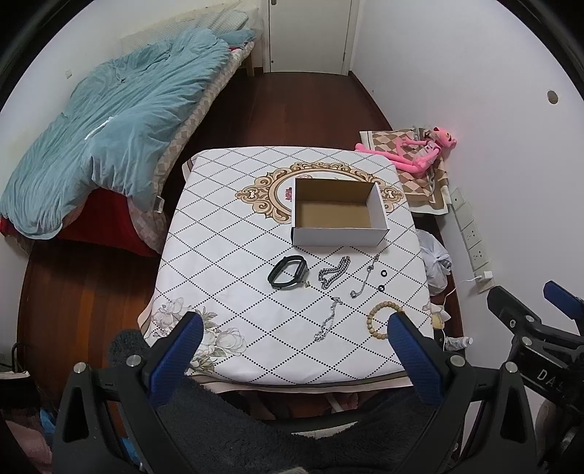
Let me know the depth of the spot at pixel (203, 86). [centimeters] 72.8 centimeters
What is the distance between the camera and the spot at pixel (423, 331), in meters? 0.370 meters
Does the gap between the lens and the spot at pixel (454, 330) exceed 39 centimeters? yep
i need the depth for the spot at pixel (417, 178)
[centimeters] 87.7 centimeters
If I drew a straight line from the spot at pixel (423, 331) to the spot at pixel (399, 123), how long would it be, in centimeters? 134.3 centimeters
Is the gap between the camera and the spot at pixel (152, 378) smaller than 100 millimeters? yep
